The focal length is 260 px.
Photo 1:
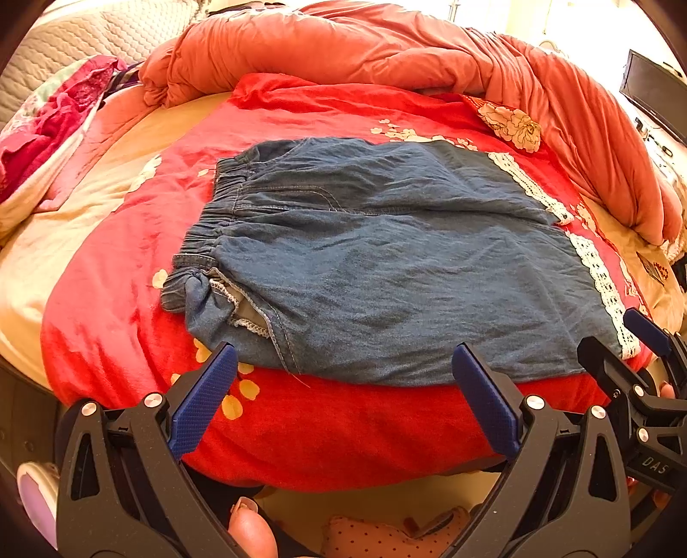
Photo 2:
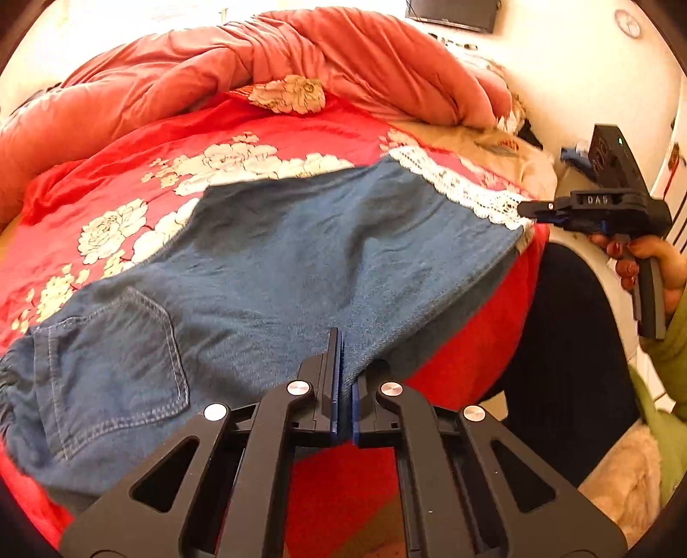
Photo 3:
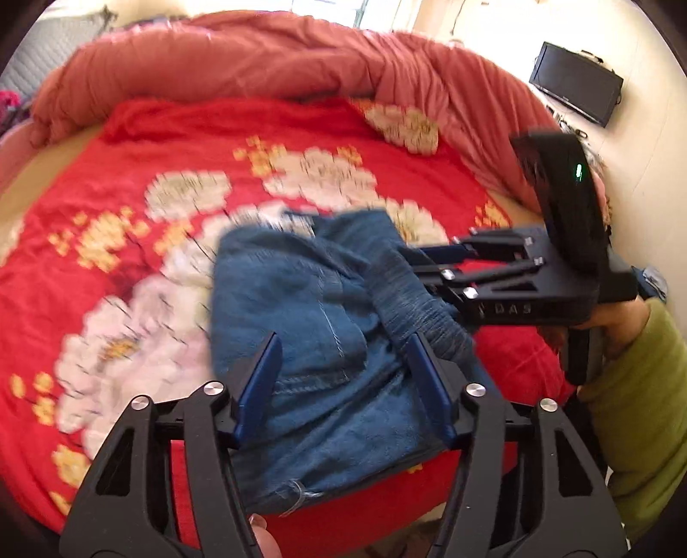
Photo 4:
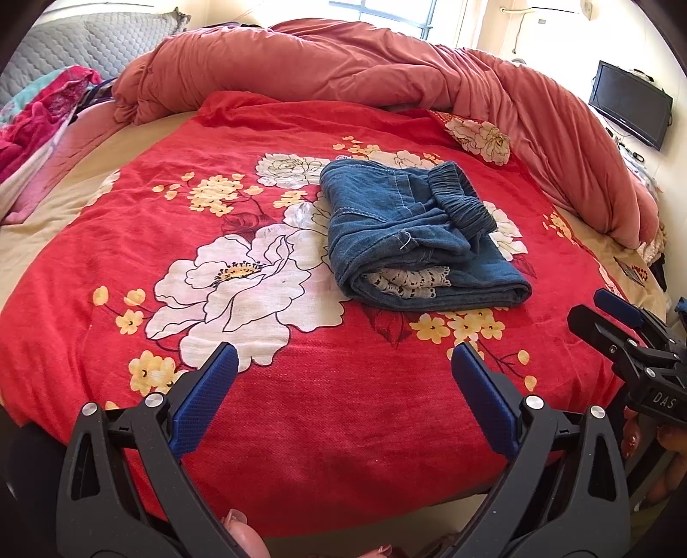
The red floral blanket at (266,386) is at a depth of 128mm.
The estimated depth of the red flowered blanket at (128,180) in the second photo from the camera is 302mm.
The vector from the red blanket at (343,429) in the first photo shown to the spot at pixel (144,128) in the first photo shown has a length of 744mm.
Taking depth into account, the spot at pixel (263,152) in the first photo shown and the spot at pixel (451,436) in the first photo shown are 343mm apart.
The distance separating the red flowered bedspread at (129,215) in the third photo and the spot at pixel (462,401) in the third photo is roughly 333mm.
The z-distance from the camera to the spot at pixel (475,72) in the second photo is 553mm.
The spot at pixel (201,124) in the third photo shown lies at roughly 378mm from the camera.
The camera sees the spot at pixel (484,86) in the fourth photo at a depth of 477mm.
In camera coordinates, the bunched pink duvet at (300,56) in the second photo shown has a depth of 483mm.
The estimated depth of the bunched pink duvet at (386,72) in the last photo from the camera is 474mm.
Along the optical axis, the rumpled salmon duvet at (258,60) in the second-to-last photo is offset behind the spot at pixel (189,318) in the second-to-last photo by 243mm.
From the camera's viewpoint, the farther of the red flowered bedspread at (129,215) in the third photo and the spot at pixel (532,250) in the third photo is the red flowered bedspread at (129,215) in the third photo.
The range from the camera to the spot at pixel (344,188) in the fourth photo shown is 219mm.
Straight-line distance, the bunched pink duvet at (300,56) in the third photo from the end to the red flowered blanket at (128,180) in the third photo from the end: 490mm.
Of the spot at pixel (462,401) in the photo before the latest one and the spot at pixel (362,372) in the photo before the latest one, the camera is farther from the spot at pixel (362,372) in the photo before the latest one.
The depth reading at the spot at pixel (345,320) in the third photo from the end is 149mm.
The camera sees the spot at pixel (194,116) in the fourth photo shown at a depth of 443mm.
